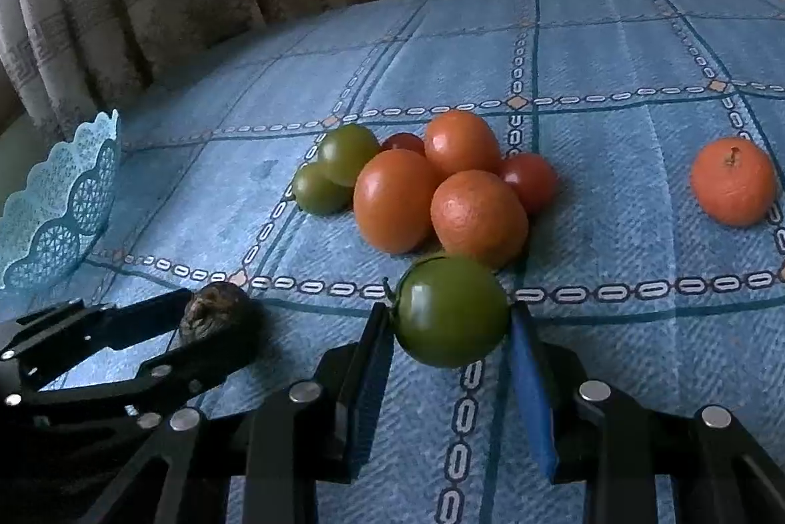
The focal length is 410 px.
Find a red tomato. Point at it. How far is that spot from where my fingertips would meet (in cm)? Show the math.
Where the fingertips would meet: at (453, 323), depth ≈ 12.9 cm
Red tomato: at (533, 179), depth ≈ 16.8 cm
Forward = object depth - fingertip depth = 16.8 - 12.9 = 3.9 cm
Right of the fingertips ≈ 3.3 cm
Down from the fingertips ≈ -4.9 cm
Straight-line distance = √(forward² + right² + down²) = √(3.9² + 3.3² + (-4.9)²) = 7.1 cm
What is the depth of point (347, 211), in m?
0.20
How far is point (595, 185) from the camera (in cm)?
18.2
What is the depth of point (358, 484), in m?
0.11
